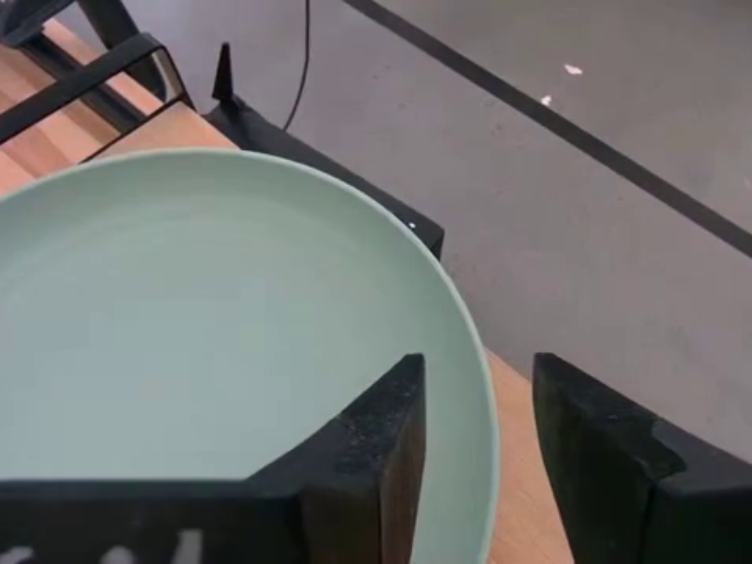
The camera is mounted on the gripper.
[INFO] the pale green plate near (187, 290) left-right relation to gripper: Left
[INFO] TCP approach offset of the pale green plate near (187, 290): 7.7 centimeters
